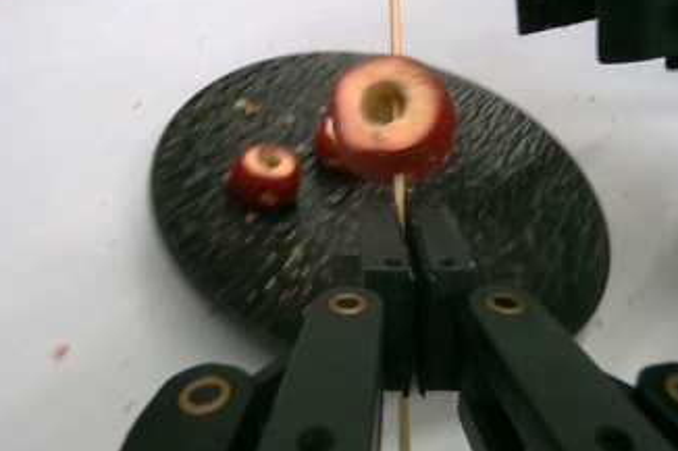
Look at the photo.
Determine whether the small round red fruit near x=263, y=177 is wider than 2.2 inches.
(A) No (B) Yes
(A) No
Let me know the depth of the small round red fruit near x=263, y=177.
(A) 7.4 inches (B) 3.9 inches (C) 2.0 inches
(A) 7.4 inches
